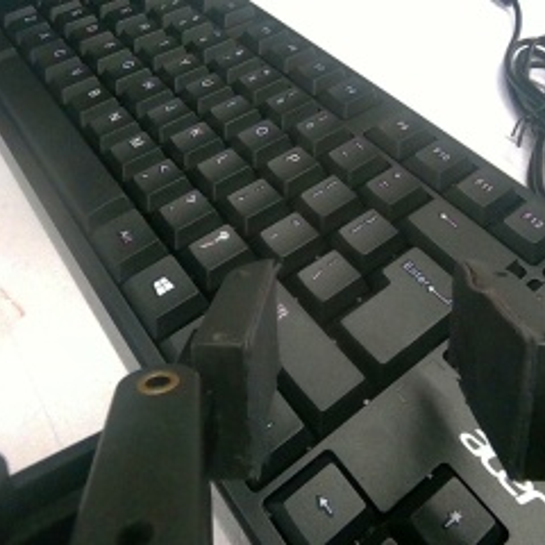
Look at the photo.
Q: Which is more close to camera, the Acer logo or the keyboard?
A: Acer logo
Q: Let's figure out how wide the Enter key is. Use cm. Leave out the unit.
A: 2.1
